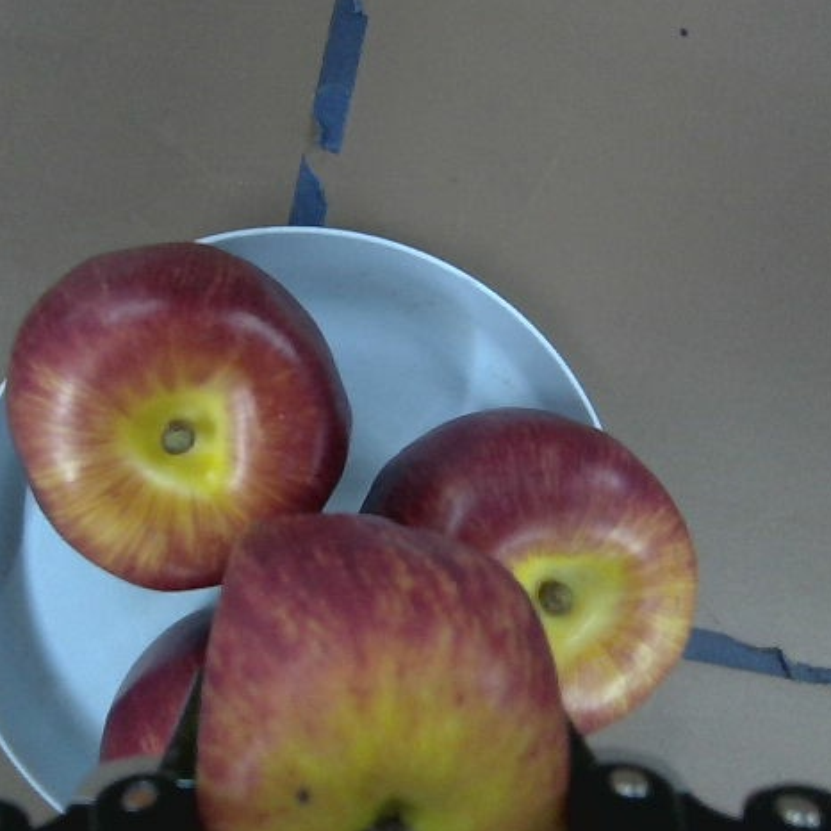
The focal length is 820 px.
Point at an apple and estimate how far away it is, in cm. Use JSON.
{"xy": [179, 411], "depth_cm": 16.6}
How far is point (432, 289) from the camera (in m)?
0.219
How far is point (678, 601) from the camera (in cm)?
17.9
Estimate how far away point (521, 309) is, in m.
0.237
